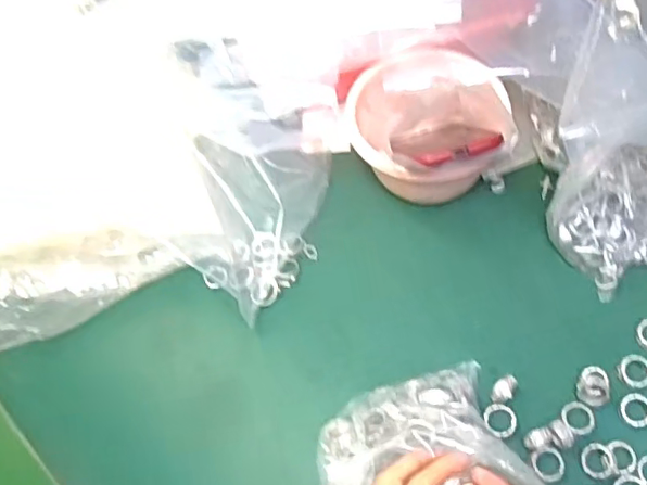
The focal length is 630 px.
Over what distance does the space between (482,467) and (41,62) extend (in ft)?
2.210

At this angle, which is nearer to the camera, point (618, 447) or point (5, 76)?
point (618, 447)

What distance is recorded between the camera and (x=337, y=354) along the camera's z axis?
565 mm

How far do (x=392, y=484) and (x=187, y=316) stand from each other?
11.94 inches

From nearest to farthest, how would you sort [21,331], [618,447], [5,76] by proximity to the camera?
[618,447] < [21,331] < [5,76]

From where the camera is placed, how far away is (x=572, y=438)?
0.470m

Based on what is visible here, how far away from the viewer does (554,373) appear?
520mm

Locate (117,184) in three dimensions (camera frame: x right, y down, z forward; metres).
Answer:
(-0.215, -0.059, 0.710)

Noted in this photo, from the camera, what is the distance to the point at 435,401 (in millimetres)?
474

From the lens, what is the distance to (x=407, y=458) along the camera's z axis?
37.9cm

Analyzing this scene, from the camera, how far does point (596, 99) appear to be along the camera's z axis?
0.484m

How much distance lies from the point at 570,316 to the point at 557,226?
0.084 m

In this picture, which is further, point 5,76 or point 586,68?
point 5,76

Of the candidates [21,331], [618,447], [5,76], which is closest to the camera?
[618,447]

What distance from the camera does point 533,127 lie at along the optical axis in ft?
2.114

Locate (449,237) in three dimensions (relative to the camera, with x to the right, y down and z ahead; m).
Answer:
(0.126, -0.004, 0.606)

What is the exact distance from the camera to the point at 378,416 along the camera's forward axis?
1.521 ft

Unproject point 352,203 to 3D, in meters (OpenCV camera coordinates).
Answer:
(0.032, -0.037, 0.627)

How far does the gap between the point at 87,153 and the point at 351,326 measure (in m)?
0.366

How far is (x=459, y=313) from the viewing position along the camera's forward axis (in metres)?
0.569

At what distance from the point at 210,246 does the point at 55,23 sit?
356 mm

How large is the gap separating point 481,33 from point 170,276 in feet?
1.322
